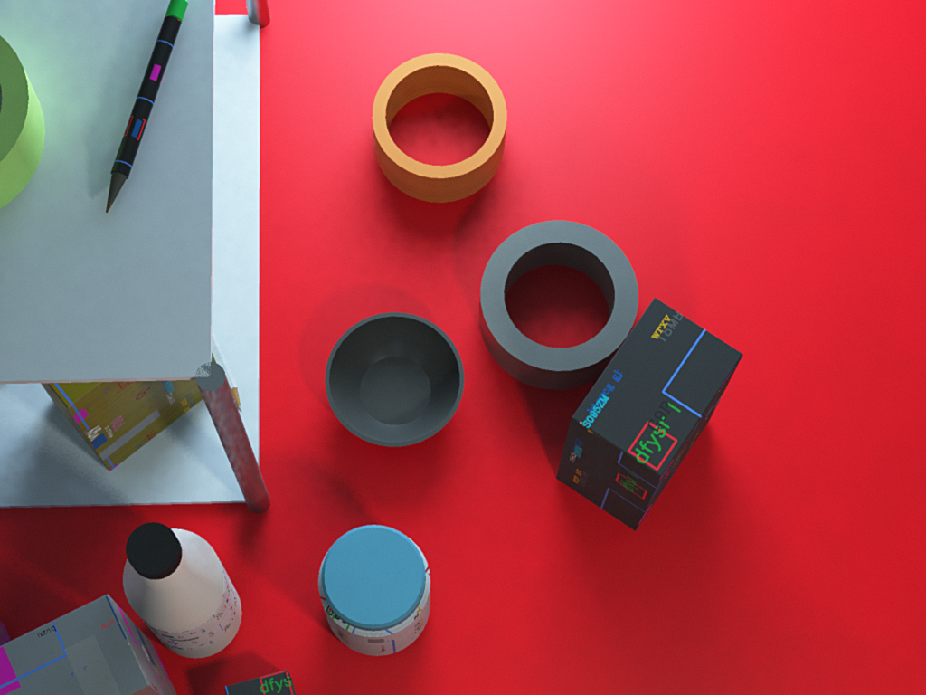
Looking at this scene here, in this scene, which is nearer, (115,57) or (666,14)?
(115,57)

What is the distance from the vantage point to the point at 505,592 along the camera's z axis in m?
1.39

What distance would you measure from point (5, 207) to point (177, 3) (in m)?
0.15

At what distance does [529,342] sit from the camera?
1391 mm

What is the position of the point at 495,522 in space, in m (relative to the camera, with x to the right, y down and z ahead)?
(0.022, 0.120, 1.404)

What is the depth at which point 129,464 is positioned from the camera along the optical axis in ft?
4.61

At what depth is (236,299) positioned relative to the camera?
4.728ft

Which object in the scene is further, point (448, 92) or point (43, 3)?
point (448, 92)

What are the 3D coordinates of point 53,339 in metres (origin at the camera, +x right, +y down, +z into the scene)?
(-0.220, -0.004, 1.106)

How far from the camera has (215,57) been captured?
58.79 inches

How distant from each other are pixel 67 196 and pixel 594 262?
42.7 cm

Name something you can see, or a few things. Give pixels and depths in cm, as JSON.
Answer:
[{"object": "jar", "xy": [375, 590], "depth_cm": 128.0}, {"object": "bowl", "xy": [394, 379], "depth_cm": 142.8}]

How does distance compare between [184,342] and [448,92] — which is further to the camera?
[448,92]

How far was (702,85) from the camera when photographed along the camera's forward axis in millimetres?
1499

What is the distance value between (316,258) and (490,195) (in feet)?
0.43

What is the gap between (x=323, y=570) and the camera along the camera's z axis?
4.212 ft

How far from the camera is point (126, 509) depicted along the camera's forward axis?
1403mm

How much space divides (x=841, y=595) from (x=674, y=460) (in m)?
0.20
